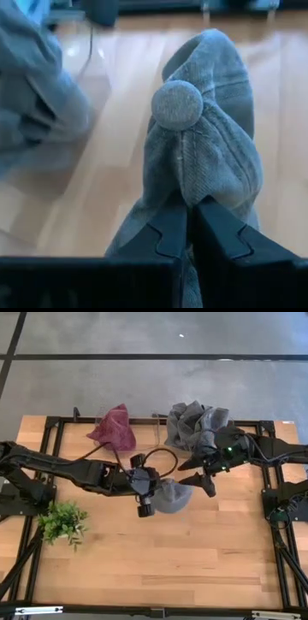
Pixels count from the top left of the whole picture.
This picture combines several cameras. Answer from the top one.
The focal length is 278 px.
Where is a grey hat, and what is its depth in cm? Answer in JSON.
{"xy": [204, 140], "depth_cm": 10.4}
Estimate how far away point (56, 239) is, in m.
0.348
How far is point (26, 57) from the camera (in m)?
0.270
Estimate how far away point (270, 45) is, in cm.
43.0
